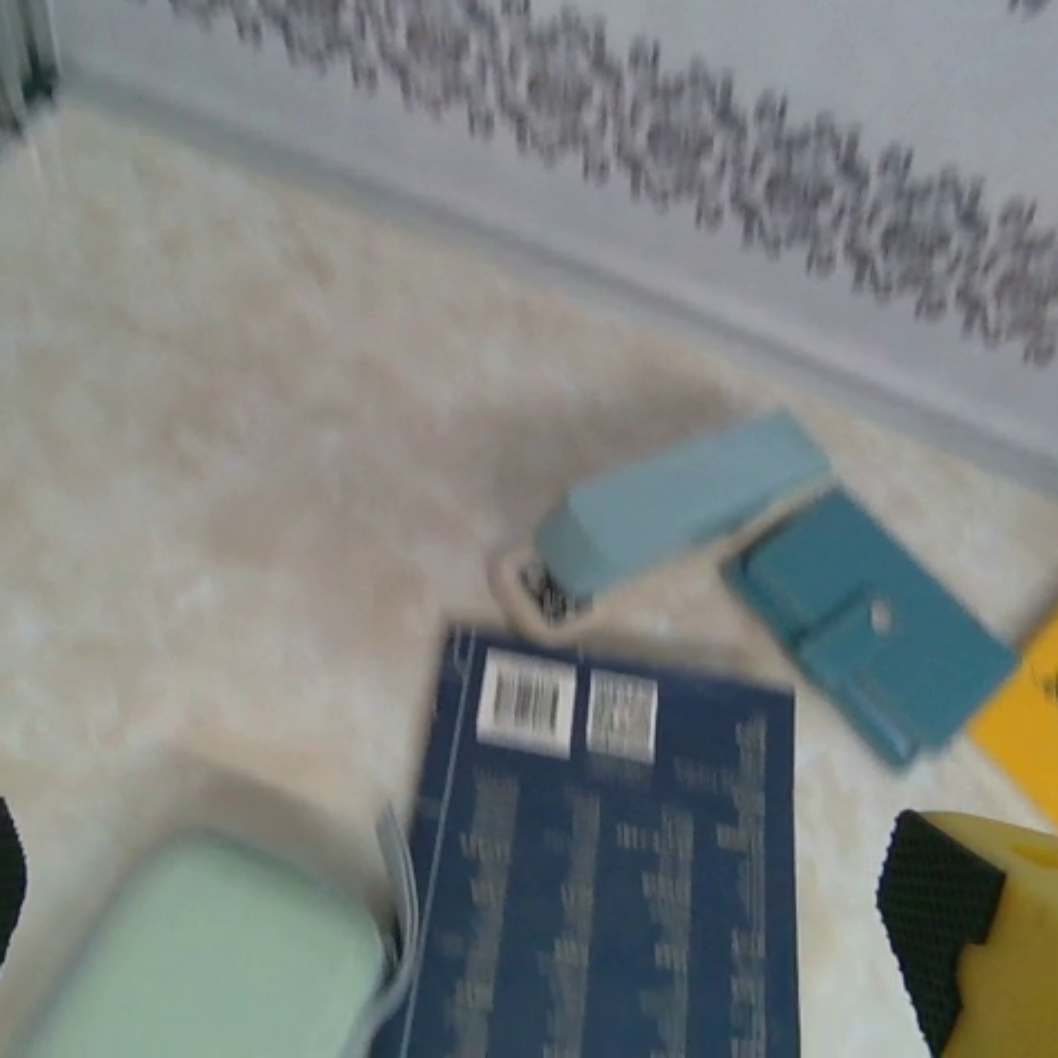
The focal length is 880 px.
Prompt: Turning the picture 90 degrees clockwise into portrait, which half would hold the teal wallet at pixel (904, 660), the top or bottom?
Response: Bottom

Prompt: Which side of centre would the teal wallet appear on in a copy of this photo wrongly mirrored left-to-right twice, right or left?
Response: Right

